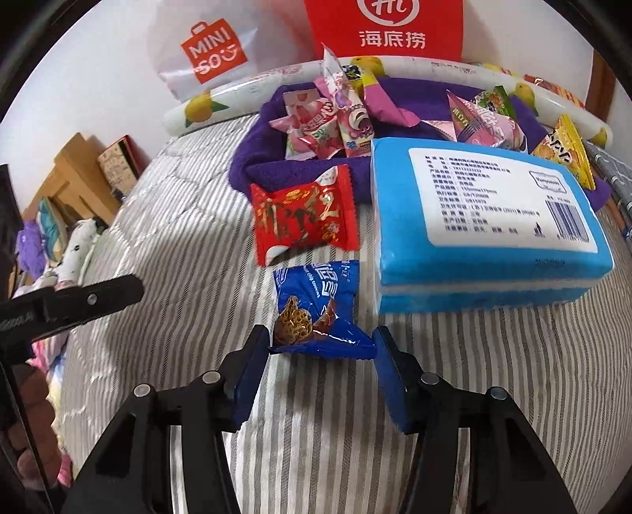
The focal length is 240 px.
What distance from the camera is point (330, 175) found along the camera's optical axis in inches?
5.68

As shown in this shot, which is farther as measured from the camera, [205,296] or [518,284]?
[205,296]

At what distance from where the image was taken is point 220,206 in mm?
208

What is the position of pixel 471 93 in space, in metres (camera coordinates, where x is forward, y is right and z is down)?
(0.217, 0.204, -0.238)

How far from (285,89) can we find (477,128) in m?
0.237

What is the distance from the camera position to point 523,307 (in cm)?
11.6

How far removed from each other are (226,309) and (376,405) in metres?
0.111

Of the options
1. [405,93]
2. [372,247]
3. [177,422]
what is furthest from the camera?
[405,93]

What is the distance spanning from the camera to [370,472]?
9.1 centimetres

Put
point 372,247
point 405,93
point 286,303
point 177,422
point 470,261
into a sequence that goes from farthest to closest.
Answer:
point 405,93 > point 372,247 > point 286,303 > point 470,261 > point 177,422

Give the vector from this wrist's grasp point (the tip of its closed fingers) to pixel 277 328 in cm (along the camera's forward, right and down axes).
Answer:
(-0.1, -2.5, -0.4)

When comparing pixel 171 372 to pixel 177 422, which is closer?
pixel 177 422

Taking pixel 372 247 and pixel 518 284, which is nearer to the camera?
pixel 518 284

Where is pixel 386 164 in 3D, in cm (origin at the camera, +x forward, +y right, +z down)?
(11.1, 3.3, -5.2)

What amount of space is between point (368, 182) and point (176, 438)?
21.8 centimetres

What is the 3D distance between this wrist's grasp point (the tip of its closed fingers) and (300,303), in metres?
0.021

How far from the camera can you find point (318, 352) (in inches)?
4.41

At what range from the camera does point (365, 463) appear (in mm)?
95

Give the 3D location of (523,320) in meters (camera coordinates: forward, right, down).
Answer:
(0.113, 0.129, 0.033)

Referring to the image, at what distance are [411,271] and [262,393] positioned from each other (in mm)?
102

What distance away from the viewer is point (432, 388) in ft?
0.228

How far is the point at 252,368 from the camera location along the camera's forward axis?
3.54 inches

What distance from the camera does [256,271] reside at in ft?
0.540

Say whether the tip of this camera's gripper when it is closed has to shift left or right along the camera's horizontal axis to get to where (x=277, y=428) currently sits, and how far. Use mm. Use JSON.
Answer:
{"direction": "left", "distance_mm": 25}

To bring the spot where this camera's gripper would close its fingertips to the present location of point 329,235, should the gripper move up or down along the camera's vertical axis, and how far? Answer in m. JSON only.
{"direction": "up", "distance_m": 0.057}

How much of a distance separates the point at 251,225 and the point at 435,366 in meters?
0.164

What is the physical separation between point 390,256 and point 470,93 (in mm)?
319
